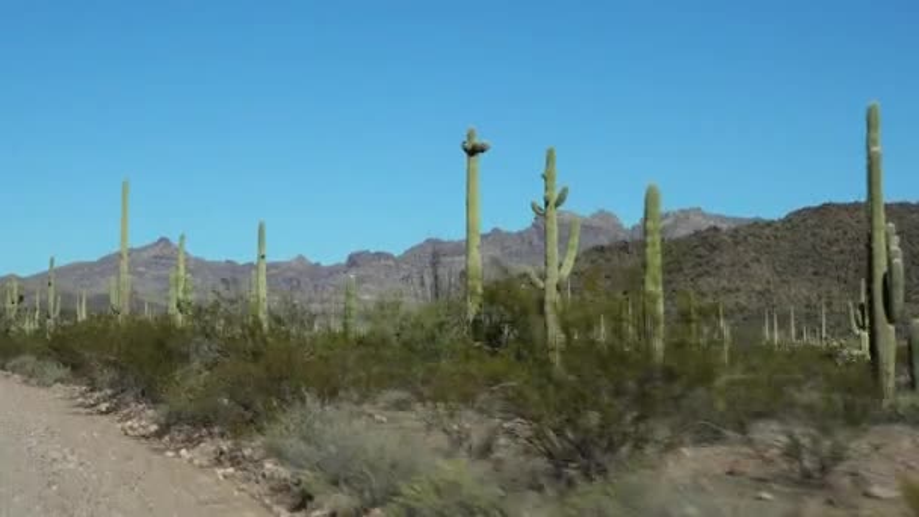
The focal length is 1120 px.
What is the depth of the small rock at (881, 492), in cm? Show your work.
Opposite edges: (864, 489), (898, 496)
True size ≈ 26.2 cm
Size in the image = √((898 − 864)² + (496 − 489)²) = 35 px
Depth = focal length × true size ÷ size in the image = 1120 × 26.2 ÷ 35 = 838.4 cm
